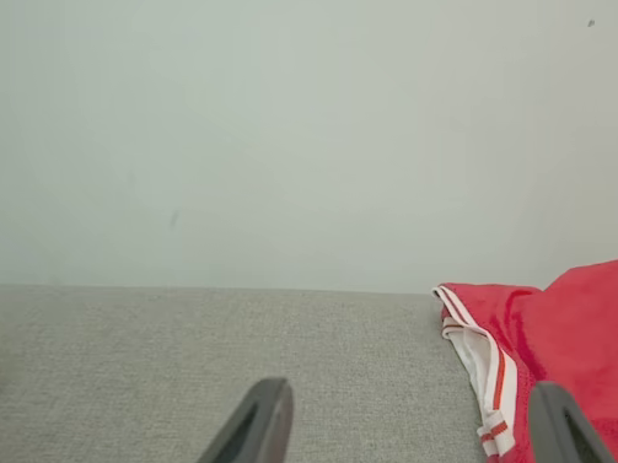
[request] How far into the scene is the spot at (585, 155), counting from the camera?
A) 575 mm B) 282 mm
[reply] A
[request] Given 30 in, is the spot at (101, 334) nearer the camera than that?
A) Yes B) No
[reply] A
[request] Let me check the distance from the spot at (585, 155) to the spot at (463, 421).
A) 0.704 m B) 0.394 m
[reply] B
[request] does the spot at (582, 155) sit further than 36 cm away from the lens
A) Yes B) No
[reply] A
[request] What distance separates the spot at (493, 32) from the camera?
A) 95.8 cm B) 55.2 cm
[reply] B
